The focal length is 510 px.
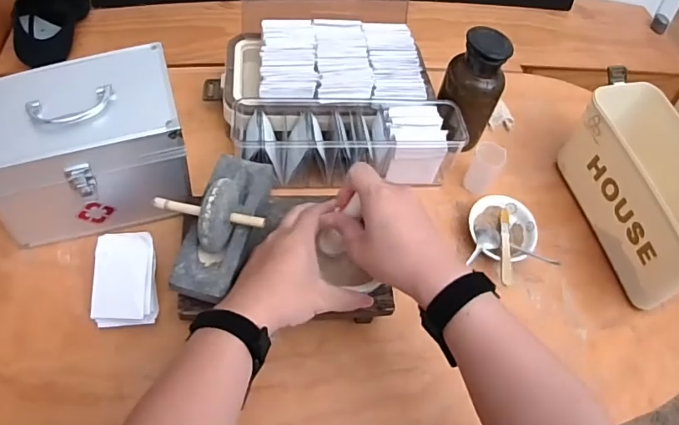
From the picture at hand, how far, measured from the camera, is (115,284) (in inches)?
20.10

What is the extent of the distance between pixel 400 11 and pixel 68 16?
0.89m

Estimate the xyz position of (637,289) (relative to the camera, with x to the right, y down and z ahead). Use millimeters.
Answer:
(406, 115, 610)

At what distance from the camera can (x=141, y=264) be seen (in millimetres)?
522

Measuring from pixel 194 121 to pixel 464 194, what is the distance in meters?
0.40

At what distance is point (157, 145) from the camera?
50.1 centimetres

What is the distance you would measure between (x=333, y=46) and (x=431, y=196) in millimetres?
243

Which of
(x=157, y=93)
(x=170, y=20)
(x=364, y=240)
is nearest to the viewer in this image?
(x=364, y=240)

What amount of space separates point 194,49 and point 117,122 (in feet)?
2.22

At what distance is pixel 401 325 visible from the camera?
23.21 inches

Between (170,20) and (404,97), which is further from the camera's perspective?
(170,20)

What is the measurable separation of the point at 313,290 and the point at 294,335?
124 mm

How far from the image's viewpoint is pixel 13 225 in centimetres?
51.6

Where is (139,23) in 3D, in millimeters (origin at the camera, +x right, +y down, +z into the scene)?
(-489, -457, 1129)

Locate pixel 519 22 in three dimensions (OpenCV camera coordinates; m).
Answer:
(0.581, -0.586, 1.477)

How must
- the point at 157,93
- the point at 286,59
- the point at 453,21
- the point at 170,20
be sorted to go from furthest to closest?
the point at 453,21 → the point at 170,20 → the point at 286,59 → the point at 157,93

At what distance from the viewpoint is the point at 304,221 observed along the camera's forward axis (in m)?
0.50

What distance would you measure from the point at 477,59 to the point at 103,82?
0.46 meters

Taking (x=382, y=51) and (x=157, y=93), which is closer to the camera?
(x=157, y=93)

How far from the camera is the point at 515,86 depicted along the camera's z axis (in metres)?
0.90

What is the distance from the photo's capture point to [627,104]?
0.63 meters

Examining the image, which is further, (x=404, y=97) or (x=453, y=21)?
(x=453, y=21)

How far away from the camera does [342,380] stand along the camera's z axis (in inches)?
21.15
